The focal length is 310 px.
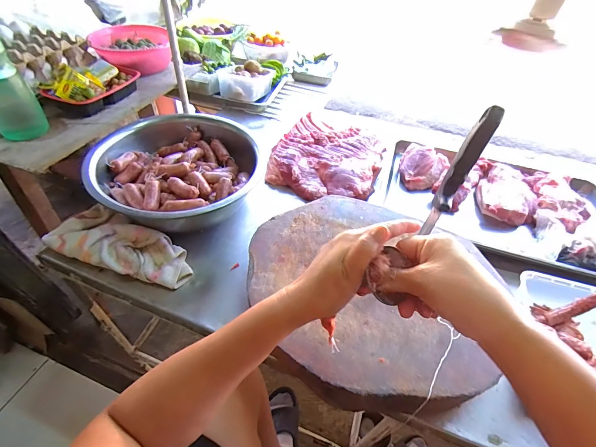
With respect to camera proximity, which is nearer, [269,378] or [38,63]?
[38,63]

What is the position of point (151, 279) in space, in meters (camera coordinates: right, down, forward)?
(-0.283, 0.108, 0.596)

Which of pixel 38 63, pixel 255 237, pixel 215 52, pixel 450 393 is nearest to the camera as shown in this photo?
pixel 450 393

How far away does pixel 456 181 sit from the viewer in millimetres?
392

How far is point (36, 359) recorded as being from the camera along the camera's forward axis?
41.73 inches

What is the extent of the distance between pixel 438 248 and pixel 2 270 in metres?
1.255

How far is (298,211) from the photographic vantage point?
2.125ft

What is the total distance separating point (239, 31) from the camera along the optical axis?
135.5 cm

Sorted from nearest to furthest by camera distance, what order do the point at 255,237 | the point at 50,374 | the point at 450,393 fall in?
the point at 450,393 < the point at 255,237 < the point at 50,374

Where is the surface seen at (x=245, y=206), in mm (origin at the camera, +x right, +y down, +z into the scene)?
(-128, -42, 762)

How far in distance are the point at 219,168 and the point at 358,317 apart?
0.499 meters

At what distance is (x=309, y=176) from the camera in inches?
32.85

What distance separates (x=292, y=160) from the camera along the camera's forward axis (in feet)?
2.761

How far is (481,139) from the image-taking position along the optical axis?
0.366 meters

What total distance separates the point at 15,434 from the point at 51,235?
0.825 metres

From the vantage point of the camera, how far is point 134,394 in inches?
12.16

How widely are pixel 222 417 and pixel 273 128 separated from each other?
861mm

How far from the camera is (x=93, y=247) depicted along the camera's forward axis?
0.607m

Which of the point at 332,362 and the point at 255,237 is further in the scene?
the point at 255,237

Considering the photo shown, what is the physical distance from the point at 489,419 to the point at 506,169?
66.5cm

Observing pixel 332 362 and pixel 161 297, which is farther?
pixel 161 297

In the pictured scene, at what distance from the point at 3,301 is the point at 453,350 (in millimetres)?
1101

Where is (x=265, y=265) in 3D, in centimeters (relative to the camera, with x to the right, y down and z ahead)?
(-5.7, 7.5, 54.6)
